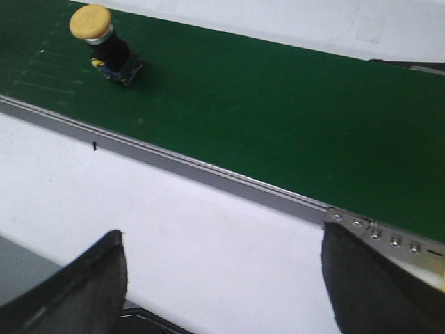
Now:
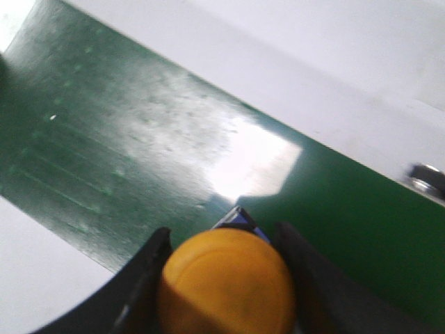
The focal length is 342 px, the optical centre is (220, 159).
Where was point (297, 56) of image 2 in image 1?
[270, 32]
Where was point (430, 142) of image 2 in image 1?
hidden
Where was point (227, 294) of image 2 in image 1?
out of view
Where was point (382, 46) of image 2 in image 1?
[325, 15]
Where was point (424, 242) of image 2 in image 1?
[371, 83]
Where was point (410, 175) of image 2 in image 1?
hidden
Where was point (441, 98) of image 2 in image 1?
[372, 36]
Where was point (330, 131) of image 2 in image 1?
hidden
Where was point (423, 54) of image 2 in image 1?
[353, 14]
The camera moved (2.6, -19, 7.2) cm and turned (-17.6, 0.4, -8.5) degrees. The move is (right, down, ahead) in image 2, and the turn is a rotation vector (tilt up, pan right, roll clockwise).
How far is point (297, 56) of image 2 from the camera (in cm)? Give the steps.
Match in image 1: (270, 32)
Lens distortion: small
Without the rotation = (270, 32) rotated by (17.6, -0.4, 8.5) degrees = (307, -96)
Parallax in y = -96 − 56 = -152 px
Pixels from centre = -96 − 159 = -255 px
Depth = (focal length × move down − pixels from centre × move ahead) ÷ parallax = (342 × (-19) − (-255) × 7.2) ÷ (-152) = (-6498 − (-1836)) ÷ (-152) = -4662 ÷ (-152) = 30.7 cm
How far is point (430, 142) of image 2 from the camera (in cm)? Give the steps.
Match in image 1: hidden, so can't triangulate
Depth ≈ 28.5 cm
